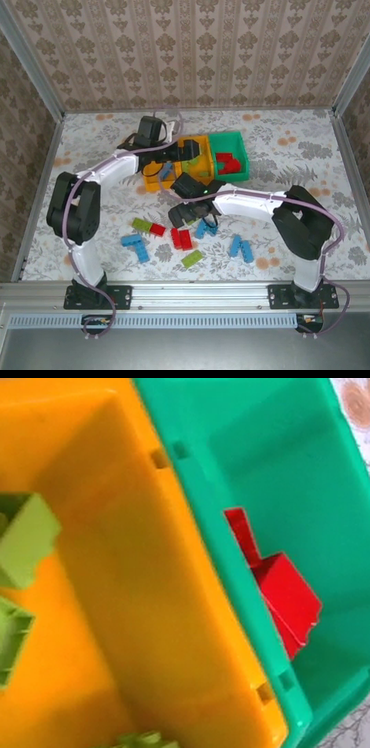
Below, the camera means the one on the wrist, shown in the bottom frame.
Distance from camera to the orange-yellow bin @ (163, 616): does it exceed 47 centimetres? Format: JSON
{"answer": false}
Which is more close to camera, the spot at pixel (103, 704) or the spot at pixel (340, 503)? Format: JSON
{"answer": "spot at pixel (103, 704)"}
What's the z-distance of the spot at pixel (84, 520) from the camera, in cm? Format: JSON
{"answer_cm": 21.0}
Please tell me whether the spot at pixel (145, 713) or the spot at pixel (185, 660) is farther from the camera. Format: JSON
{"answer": "spot at pixel (145, 713)"}
